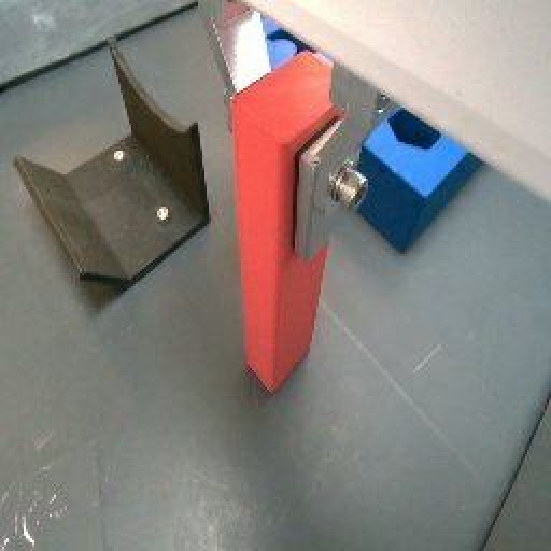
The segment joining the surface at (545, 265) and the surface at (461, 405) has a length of 0.136m.
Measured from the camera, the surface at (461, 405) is 0.222m away.
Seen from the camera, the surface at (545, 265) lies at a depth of 0.277m.
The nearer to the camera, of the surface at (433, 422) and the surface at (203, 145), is the surface at (433, 422).
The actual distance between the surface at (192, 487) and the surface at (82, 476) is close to 0.066m.
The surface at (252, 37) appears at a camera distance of 0.135m.
